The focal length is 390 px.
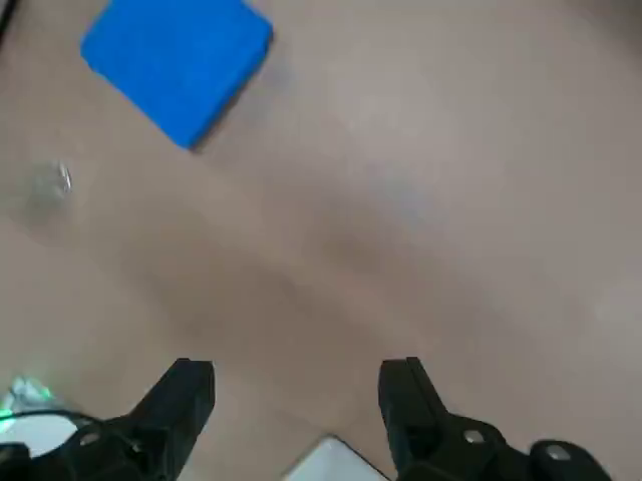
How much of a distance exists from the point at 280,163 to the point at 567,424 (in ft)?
1.707

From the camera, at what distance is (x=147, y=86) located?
1.558 feet

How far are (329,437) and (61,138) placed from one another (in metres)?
0.575

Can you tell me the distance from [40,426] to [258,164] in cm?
54.9

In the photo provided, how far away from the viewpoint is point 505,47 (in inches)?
17.40

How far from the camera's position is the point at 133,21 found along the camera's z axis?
457 millimetres

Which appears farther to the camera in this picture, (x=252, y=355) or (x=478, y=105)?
(x=252, y=355)

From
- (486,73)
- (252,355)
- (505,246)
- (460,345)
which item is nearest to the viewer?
(486,73)

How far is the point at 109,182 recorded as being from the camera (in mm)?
540

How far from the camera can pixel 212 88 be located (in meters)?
0.467

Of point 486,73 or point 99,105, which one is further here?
point 99,105

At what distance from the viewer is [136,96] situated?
0.480 metres

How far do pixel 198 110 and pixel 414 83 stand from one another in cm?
26.5

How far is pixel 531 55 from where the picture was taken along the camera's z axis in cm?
44.0

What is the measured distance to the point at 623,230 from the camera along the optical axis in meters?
0.463

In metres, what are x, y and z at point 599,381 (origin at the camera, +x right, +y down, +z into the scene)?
(0.360, 0.179, 0.503)

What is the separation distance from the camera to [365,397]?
55.2cm

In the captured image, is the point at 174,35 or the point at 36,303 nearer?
the point at 174,35

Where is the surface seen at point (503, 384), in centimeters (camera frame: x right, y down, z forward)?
(24.2, 18.9, 52.2)

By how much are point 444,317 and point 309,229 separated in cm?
21.4

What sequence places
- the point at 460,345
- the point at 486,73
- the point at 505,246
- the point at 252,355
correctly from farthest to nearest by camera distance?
1. the point at 252,355
2. the point at 460,345
3. the point at 505,246
4. the point at 486,73

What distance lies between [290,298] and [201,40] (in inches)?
13.46

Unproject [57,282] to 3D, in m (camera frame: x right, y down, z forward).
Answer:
(-0.404, 0.057, 0.583)
